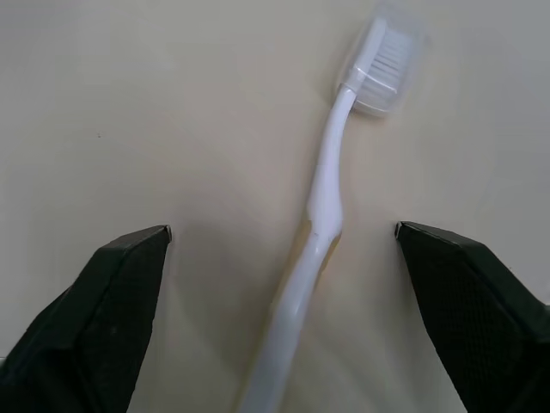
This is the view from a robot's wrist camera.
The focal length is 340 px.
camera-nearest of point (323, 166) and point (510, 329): point (510, 329)
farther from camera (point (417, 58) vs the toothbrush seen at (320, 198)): point (417, 58)
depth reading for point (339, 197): 9.6 centimeters
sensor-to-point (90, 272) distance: 6.6 centimeters
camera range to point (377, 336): 9.2 centimeters
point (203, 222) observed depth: 10.0 centimeters
